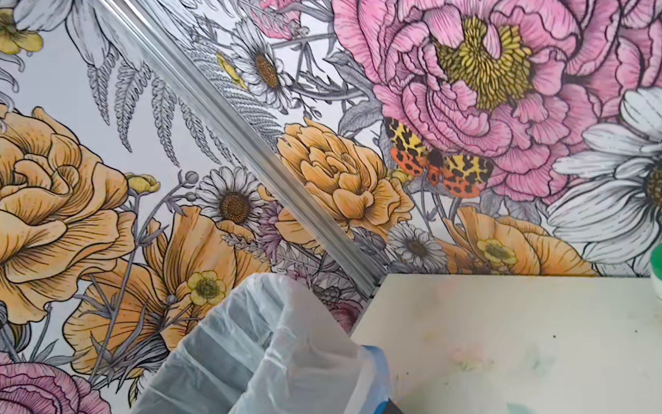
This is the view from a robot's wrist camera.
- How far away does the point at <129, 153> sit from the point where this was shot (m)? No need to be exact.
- 0.68 m
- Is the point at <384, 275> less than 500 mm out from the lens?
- no
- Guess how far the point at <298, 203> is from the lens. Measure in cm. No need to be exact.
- 78 cm
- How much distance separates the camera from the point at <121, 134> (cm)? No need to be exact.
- 68 cm
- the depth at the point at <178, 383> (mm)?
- 480 mm
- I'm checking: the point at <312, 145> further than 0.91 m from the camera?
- no
